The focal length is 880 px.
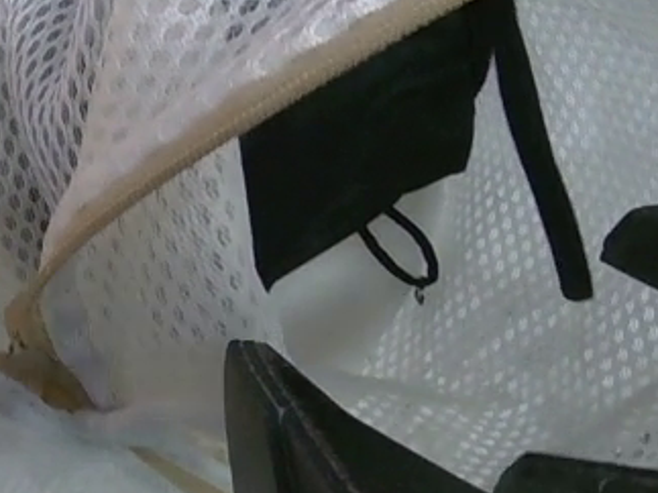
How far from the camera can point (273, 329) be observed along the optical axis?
0.155m

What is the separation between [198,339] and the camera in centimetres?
14.8

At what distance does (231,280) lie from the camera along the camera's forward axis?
0.478ft

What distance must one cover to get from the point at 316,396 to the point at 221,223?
0.039m

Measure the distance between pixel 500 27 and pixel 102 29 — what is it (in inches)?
5.55

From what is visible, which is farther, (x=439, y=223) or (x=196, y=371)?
(x=439, y=223)

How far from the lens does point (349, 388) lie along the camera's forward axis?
0.299 metres

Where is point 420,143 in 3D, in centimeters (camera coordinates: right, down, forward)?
(2.4, -2.9, 26.5)

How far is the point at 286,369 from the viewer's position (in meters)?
0.129

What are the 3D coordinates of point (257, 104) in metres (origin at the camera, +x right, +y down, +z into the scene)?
(-0.009, -0.018, 0.113)

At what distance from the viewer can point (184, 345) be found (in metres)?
0.149

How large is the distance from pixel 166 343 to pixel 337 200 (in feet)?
0.382

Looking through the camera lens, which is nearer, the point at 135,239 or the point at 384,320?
the point at 135,239

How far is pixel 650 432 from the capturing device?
0.219m

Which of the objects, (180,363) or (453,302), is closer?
(180,363)

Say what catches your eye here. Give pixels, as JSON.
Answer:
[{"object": "thin strap", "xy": [540, 157]}]

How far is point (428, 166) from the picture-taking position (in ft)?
0.888

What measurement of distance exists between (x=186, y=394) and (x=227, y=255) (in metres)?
0.027
